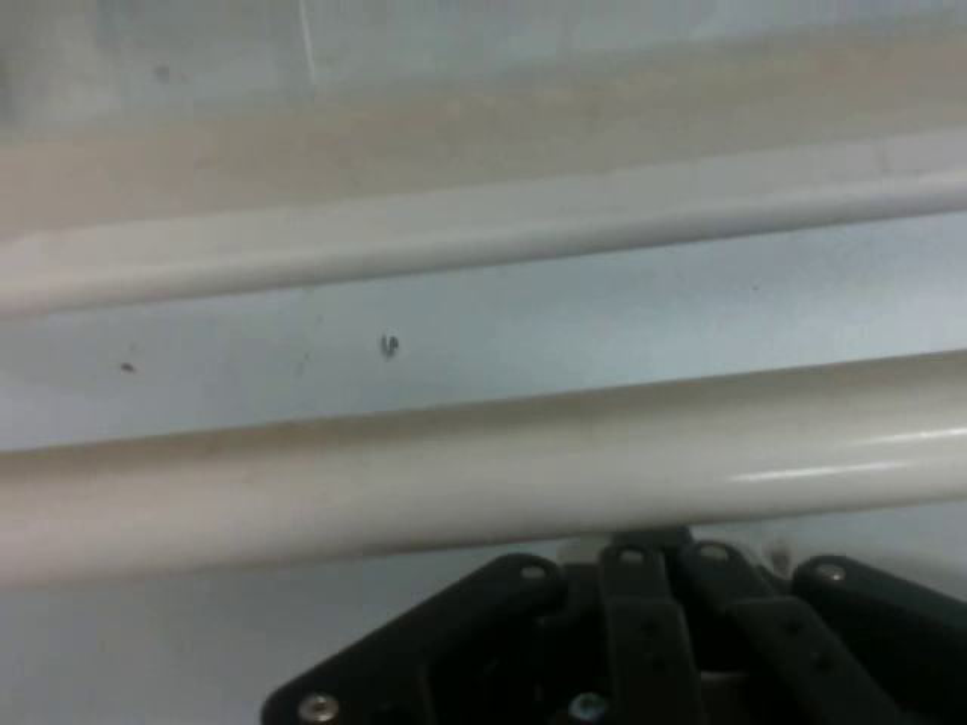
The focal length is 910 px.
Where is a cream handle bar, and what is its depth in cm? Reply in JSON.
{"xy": [484, 472], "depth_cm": 13.8}
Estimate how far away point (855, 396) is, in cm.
13.8
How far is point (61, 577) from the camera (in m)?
0.143
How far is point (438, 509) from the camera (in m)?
0.138
